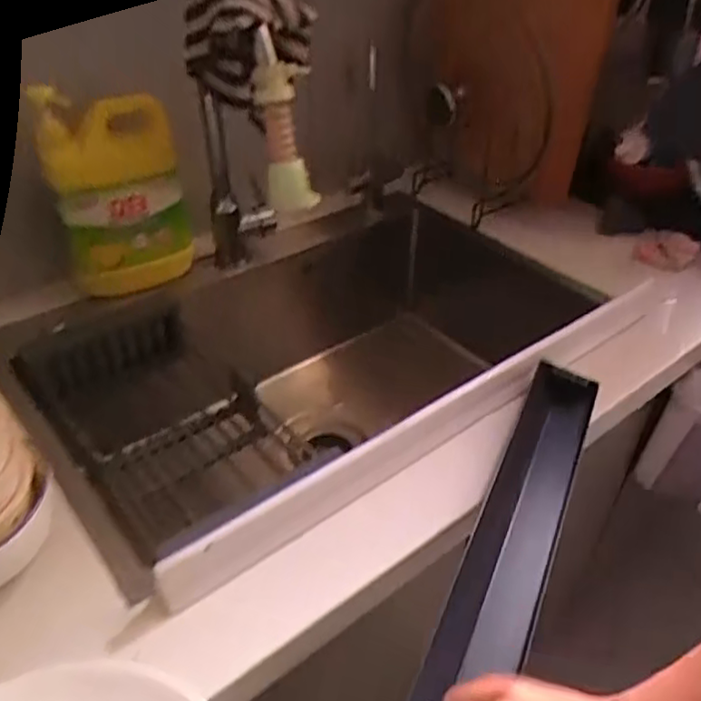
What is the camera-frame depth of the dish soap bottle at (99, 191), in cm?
78.6
